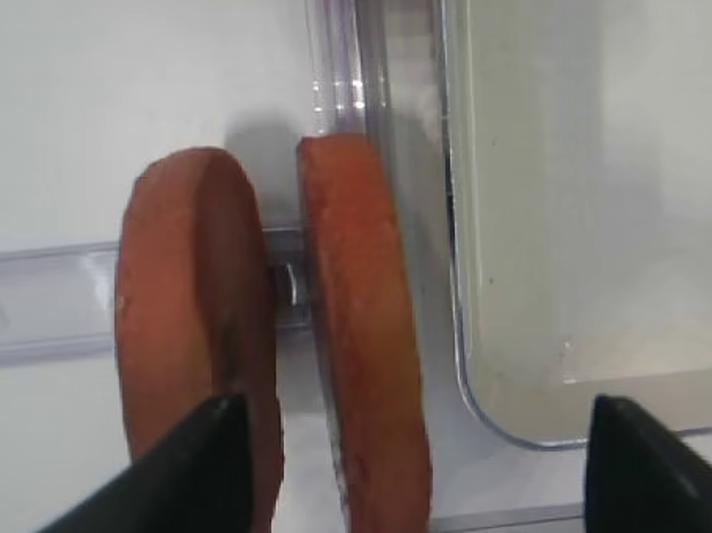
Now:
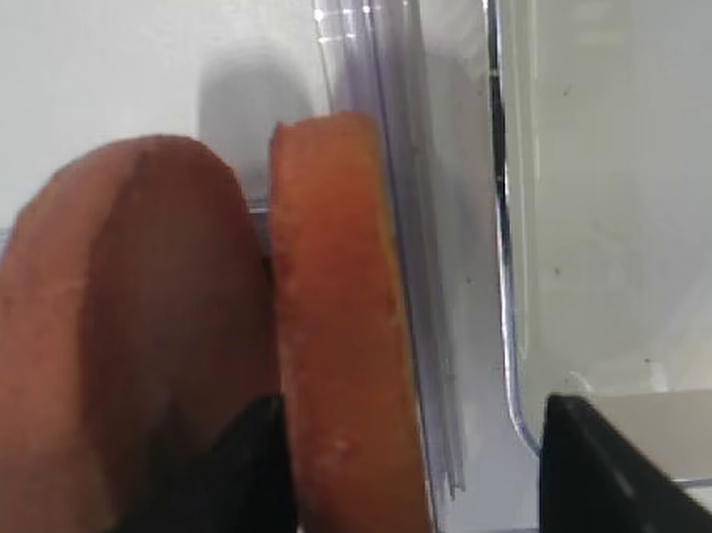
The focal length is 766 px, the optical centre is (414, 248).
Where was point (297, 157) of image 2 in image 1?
[323, 148]
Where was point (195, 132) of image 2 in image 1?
hidden
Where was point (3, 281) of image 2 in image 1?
[136, 212]
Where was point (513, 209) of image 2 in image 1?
[458, 232]
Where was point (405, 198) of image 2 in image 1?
hidden
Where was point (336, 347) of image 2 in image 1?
[358, 245]
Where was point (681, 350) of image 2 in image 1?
[587, 347]
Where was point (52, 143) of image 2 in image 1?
[106, 178]
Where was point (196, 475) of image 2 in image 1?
on the gripper
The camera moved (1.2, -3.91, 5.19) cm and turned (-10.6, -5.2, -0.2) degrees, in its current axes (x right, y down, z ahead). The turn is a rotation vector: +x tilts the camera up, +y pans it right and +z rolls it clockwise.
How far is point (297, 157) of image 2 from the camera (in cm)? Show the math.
Match in image 1: (323, 148)
Lens distortion: small
Corrected for the turn = (323, 148) rotated by (10.6, 5.2, 0.2) degrees = (391, -1)
Disparity in y = -1 - 157 = -158 px
Pixels from centre = -1 - 248 = -249 px
Depth = (focal length · move down - pixels from centre · move ahead) / disparity = (766 · (-3.91) - (-249) · 5.19) / (-158) = (-2995.06 - (-1292.31)) / (-158) = -1702.75 / (-158) = 10.8 cm
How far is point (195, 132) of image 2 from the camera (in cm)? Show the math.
Match in image 1: hidden, so can't triangulate
Depth ≈ 17.2 cm
